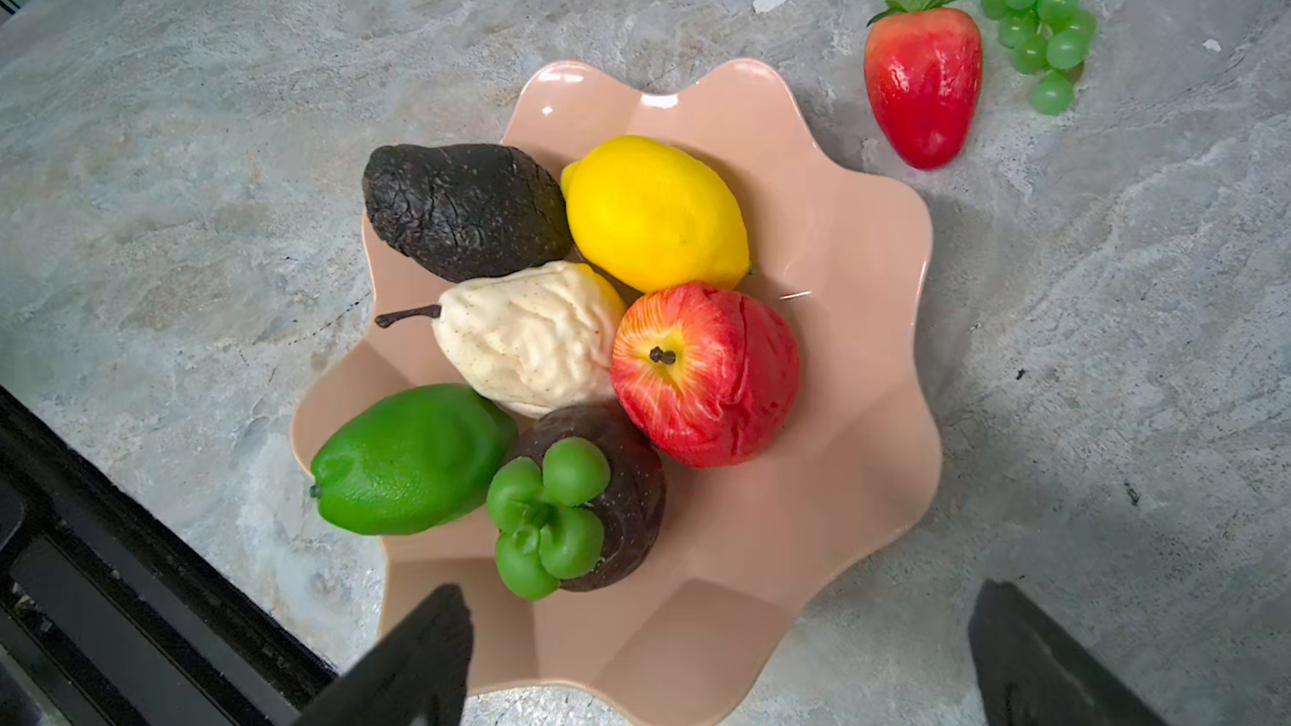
Turn the picture a full 360 degrees. Is the lemon now to the right or left of the red strawberry at column 923, row 84?
[1] left [2] right
[1]
If the apple and the lime were both pushed leftward across the camera's view, which of the apple or the lime would be in the lead?
[1] the apple [2] the lime
[2]
Mirror the photo across its vertical centre line. From the lime, which way is the lemon now, left or right?
[1] right [2] left
[2]
Going sideways from the right border of the picture to the avocado, would the path cross the red strawberry at column 923, row 84's horizontal position?
[1] yes [2] no
[1]
To drag a selection box from the center of the knobbly pear to the center of the mangosteen in top-origin pixel coordinates, would the y displacement be negative or positive?
[1] positive [2] negative
[1]
